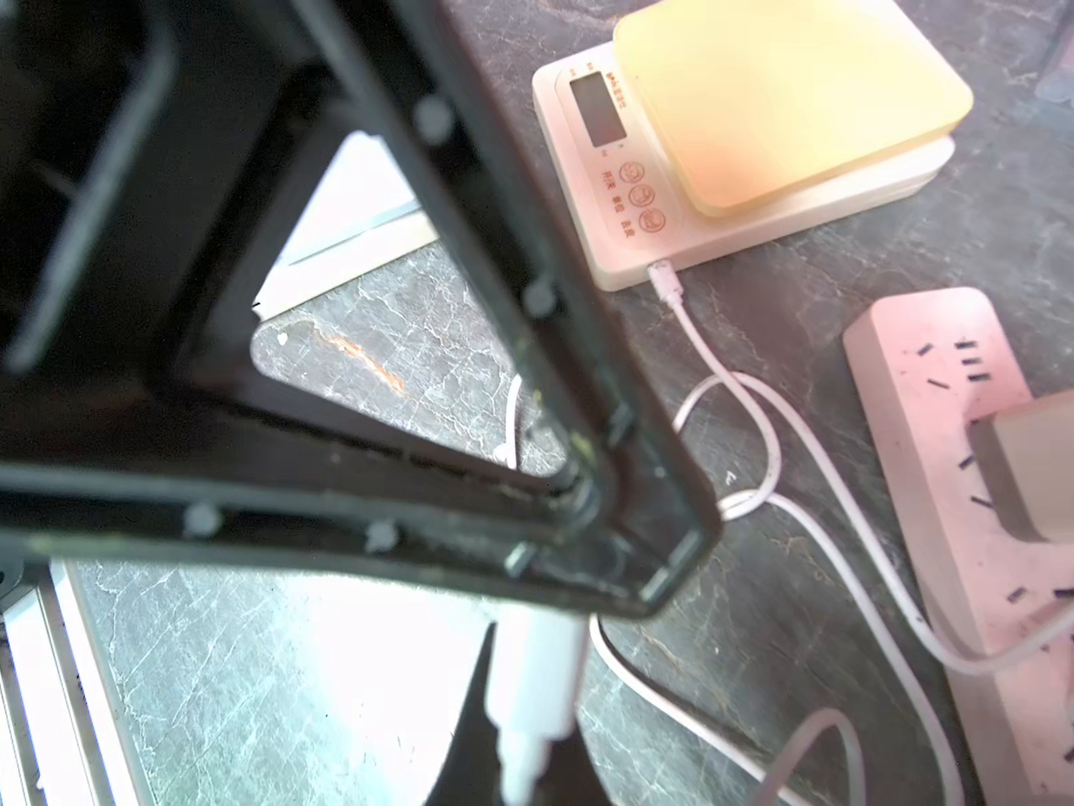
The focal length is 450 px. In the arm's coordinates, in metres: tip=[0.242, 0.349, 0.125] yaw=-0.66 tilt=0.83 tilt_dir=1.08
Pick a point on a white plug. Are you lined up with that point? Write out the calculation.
White plug: pixel (538, 669)
Where the gripper would land, going straight down: (551, 613)
Error right in the picture ≈ 0.010 m (measured in the arm's xy plane; from this camera angle, the point appears left of the landing spot)
Error up in the picture ≈ 0.003 m
Picture right, in the arm's axes = (cos(yaw), sin(yaw)) = (cos(-0.66), sin(-0.66)) = (0.790, -0.613)
Picture up, in the arm's axes = (-sin(yaw), cos(yaw)) = (0.613, 0.790)
Move = error right × picture right + error up × picture up = 0.010 × (0.790, -0.613) + 0.003 × (0.613, 0.790) = (0.010, -0.004) m
Goal = tip + move = (0.242, 0.349) + (0.010, -0.004) = (0.252, 0.345) m
Length of the move = √(0.010² + (-0.004)²) = 0.011 m
Lined up (within 0.02 m)? 0.011 < 0.02, so yes
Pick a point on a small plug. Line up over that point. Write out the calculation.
Small plug: pixel (662, 273)
Where the gripper would land, going straight down: (551, 613)
Error right in the picture ≈ 0.058 m
Error up in the picture ≈ 0.140 m
Picture right, in the arm's axes = (cos(yaw), sin(yaw)) = (cos(-0.66), sin(-0.66)) = (0.790, -0.613)
Picture up, in the arm's axes = (-sin(yaw), cos(yaw)) = (0.613, 0.790)
Move = error right × picture right + error up × picture up = 0.058 × (0.790, -0.613) + 0.140 × (0.613, 0.790) = (0.132, 0.075) m
Goal = tip + move = (0.242, 0.349) + (0.132, 0.075) = (0.374, 0.424) m
Length of the move = √(0.132² + 0.075²) = 0.152 m
Lined up before the move (within 0.02 m)? 0.152 ≥ 0.02, so no
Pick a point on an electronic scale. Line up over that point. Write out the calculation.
Electronic scale: pixel (746, 138)
Where the gripper would land, going straight down: (551, 613)
Error right in the picture ≈ 0.100 m
Error up in the picture ≈ 0.194 m
Picture right, in the arm's axes = (cos(yaw), sin(yaw)) = (cos(-0.66), sin(-0.66)) = (0.790, -0.613)
Picture up, in the arm's axes = (-sin(yaw), cos(yaw)) = (0.613, 0.790)
Move = error right × picture right + error up × picture up = 0.100 × (0.790, -0.613) + 0.194 × (0.613, 0.790) = (0.198, 0.092) m
Goal = tip + move = (0.242, 0.349) + (0.198, 0.092) = (0.440, 0.441) m
Length of the move = √(0.198² + 0.092²) = 0.218 m
Lined up before the move (within 0.02 m)? 0.218 ≥ 0.02, so no
